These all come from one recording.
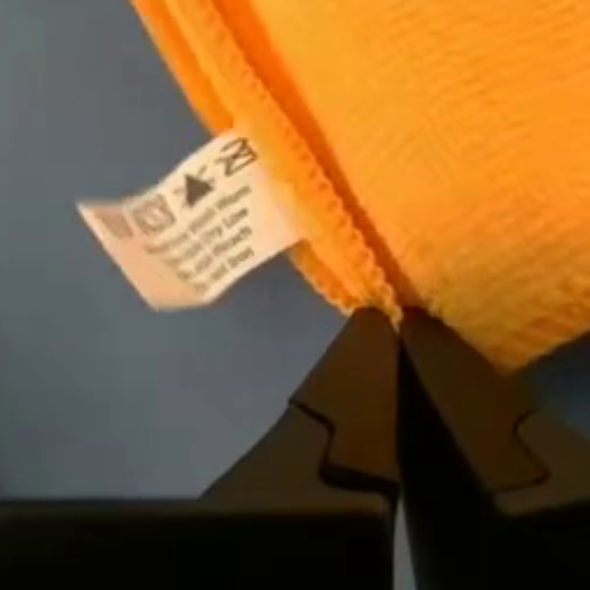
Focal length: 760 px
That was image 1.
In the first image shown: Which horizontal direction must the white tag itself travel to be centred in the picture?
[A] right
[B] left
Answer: [A]
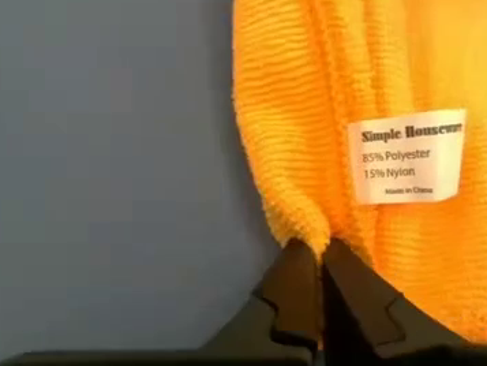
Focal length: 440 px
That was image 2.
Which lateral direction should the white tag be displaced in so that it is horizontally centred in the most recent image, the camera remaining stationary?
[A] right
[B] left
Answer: [B]
